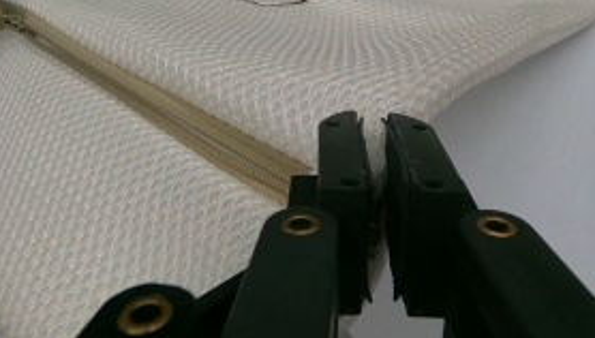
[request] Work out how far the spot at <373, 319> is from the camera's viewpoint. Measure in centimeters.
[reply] roughly 15.6 centimeters
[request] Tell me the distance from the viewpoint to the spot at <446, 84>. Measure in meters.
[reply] roughly 0.138 meters
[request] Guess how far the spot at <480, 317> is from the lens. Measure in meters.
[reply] roughly 0.064 meters
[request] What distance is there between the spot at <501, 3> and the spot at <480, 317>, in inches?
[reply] roughly 9.0 inches
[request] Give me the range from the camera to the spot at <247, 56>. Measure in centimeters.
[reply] roughly 16.6 centimeters
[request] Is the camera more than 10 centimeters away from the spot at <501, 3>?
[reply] yes
